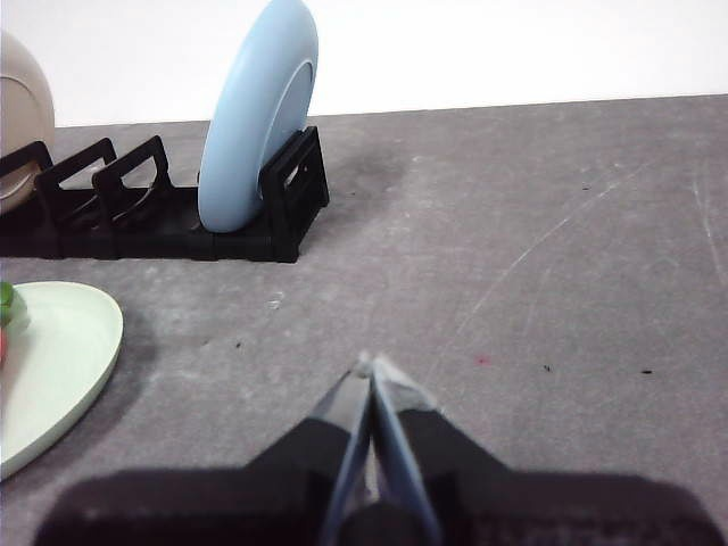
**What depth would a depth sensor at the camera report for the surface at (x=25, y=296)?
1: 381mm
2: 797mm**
1

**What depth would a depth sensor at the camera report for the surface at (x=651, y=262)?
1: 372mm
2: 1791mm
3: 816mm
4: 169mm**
1

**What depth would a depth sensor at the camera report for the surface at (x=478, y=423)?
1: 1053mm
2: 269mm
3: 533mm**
2

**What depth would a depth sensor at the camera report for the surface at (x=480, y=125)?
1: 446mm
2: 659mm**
2

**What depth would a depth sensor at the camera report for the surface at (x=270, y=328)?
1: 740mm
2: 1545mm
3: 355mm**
3

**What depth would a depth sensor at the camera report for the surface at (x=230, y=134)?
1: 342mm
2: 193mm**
1

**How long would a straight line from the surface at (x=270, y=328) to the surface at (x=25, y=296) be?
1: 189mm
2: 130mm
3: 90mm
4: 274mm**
1

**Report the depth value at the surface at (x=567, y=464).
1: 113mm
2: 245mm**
2

